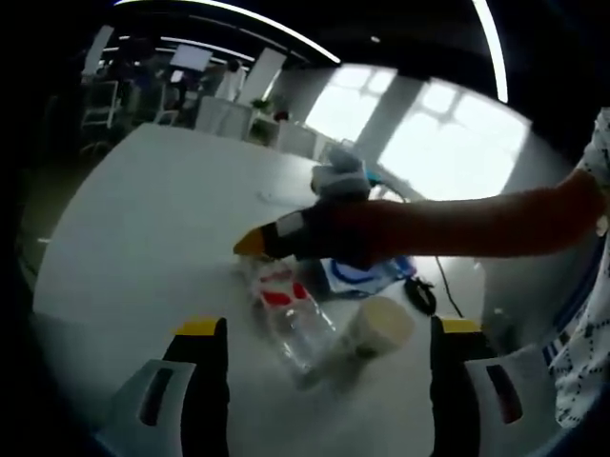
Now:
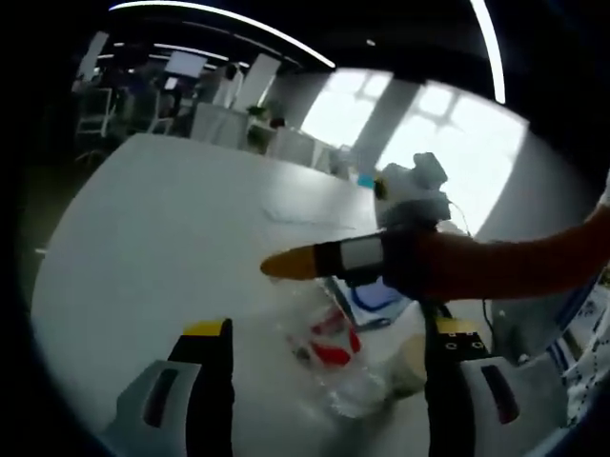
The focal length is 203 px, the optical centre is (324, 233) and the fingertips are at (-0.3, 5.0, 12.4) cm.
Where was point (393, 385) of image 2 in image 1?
[354, 343]
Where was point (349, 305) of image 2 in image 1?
[326, 275]
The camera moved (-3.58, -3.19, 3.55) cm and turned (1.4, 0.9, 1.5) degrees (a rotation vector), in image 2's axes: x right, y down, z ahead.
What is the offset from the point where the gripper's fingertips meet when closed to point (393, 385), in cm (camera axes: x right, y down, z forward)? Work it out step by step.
Match in image 1: (354, 343)
Lens distortion: too large to triangulate
Estimated depth ≈ 15.3 cm
Right of the camera ≈ 6.9 cm
Down from the camera ≈ 15.2 cm
From the fingertips = (right, down, depth) - fingertips = (6.9, 15.2, 15.3) - (-0.3, 5.0, 12.4) = (7.2, 10.2, 2.9) cm
Would the fingertips close on that exact spot? no
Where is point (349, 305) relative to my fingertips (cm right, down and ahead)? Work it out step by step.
Match in image 1: (326, 275)
Lens distortion: too large to triangulate
Estimated depth ≈ 28.5 cm
Right of the camera ≈ 3.7 cm
Down from the camera ≈ 10.5 cm
From the fingertips = (right, down, depth) - fingertips = (3.7, 10.5, 28.5) - (-0.3, 5.0, 12.4) = (4.0, 5.5, 16.1) cm
Would the fingertips close on that exact spot? no
